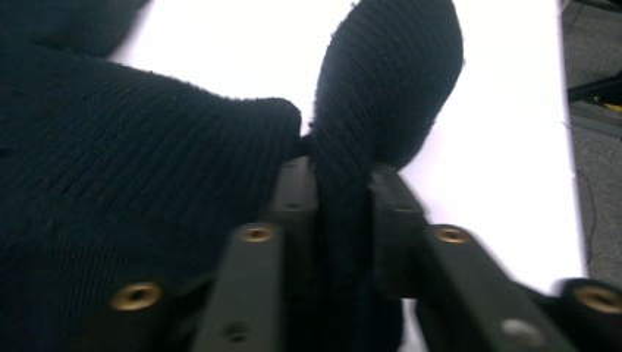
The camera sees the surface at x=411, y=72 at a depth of 10 cm.
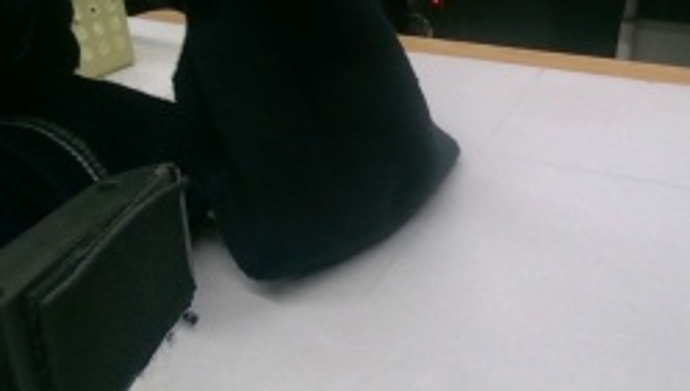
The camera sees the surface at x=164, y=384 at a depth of 22 cm.
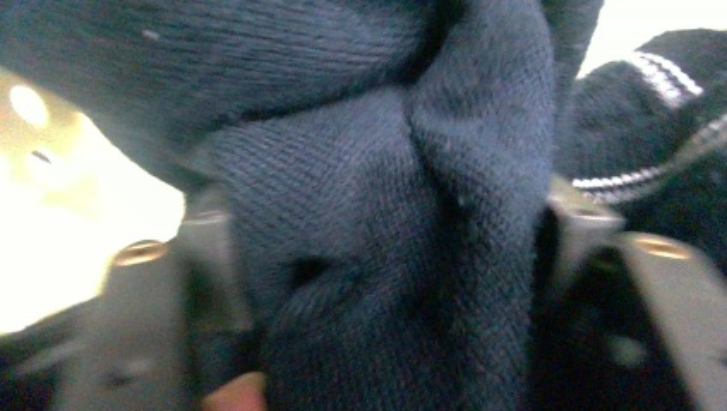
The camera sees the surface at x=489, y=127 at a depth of 7 cm.
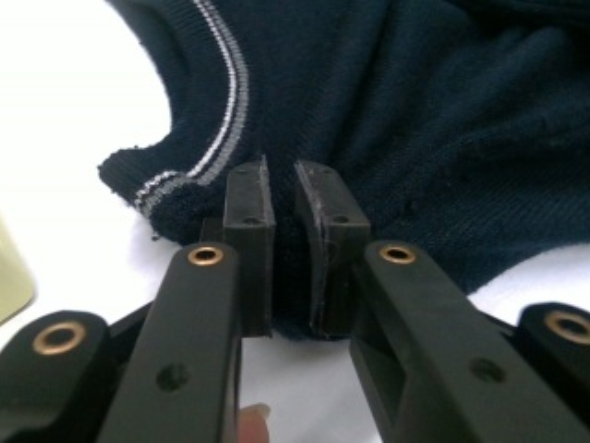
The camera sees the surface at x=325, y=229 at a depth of 9 cm.
